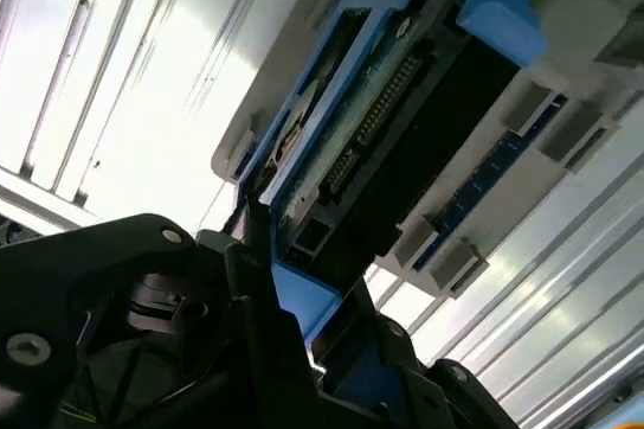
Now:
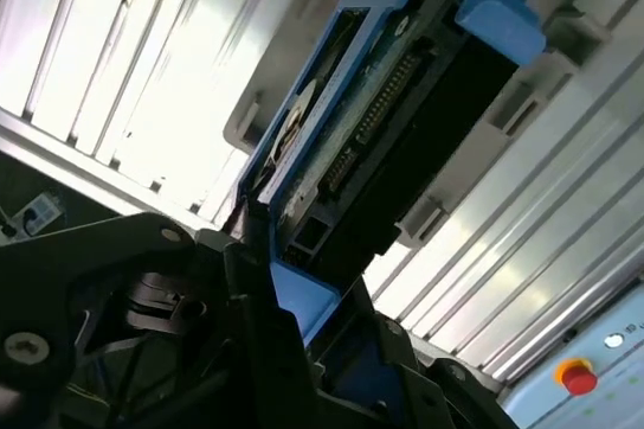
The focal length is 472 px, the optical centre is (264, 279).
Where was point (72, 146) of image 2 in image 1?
[27, 178]
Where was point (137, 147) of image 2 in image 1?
[108, 179]
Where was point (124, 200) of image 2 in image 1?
hidden
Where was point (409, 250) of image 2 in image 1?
[436, 297]
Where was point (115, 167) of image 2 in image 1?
[80, 203]
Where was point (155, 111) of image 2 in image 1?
[128, 137]
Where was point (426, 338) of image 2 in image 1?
hidden
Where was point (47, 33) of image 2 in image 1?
out of view
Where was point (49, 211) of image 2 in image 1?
hidden
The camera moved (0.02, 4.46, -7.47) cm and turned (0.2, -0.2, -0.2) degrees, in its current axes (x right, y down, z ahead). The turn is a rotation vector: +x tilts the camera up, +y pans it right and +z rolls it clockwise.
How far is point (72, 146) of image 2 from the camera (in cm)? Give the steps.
Match in image 1: (27, 178)
Lens distortion: small
Corrected for the turn = (27, 178) rotated by (-0.2, 0.2, 0.2) degrees = (30, 179)
Disparity in x = 30 - 72 = -42 px
Pixels from centre = 30 - 264 = -234 px
Depth = (focal length × move right - pixels from centre × move ahead) / disparity = (472 × 0.02 - (-234) × (-7.47)) / (-42) = (9.44 - 1747.98) / (-42) = -1738.54 / (-42) = 41.4 cm
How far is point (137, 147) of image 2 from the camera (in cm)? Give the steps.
Match in image 1: (108, 179)
Lens distortion: small
Corrected for the turn = (108, 179) rotated by (-0.2, 0.2, 0.2) degrees = (110, 180)
Disparity in y = 180 - 147 = 33 px
Pixels from centre = 180 - 279 = -99 px
Depth = (focal length × move down - pixels from centre × move ahead) / disparity = (472 × 4.46 - (-99) × (-7.47)) / 33 = (2105.12 - 739.53) / 33 = 1365.59 / 33 = 41.4 cm
